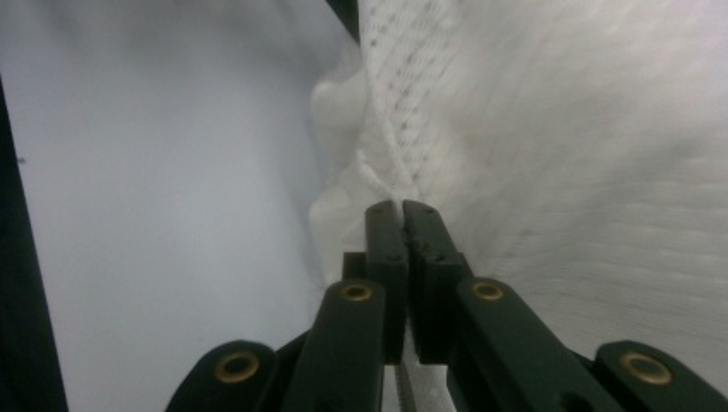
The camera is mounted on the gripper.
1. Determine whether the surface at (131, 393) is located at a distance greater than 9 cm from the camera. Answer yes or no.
yes
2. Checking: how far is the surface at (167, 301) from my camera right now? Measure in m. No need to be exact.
about 0.18 m
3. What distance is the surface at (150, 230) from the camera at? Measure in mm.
about 190 mm
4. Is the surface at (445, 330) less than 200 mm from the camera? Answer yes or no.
yes
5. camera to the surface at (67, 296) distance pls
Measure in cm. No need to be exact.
about 17 cm
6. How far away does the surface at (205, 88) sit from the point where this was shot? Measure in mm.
about 224 mm
